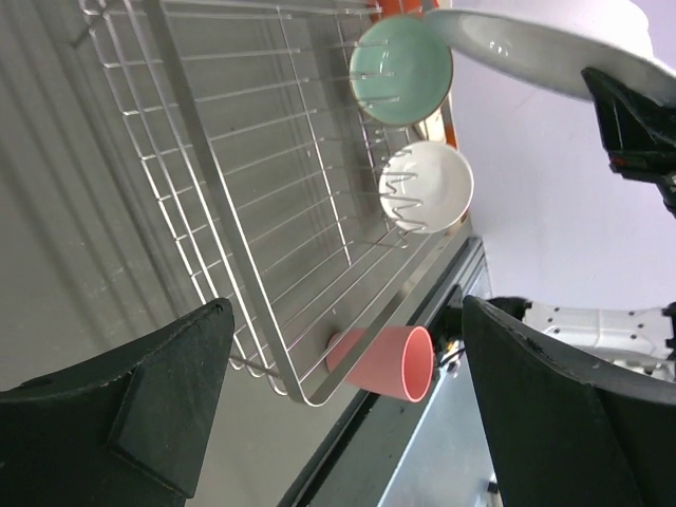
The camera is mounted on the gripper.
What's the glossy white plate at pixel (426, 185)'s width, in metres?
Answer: 0.119 m.
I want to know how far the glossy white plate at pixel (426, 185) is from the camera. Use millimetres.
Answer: 531 mm.
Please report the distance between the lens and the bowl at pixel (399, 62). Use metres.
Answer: 0.487 m.
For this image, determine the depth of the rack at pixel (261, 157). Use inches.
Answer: 15.8 in.
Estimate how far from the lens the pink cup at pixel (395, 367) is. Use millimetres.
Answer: 414 mm.
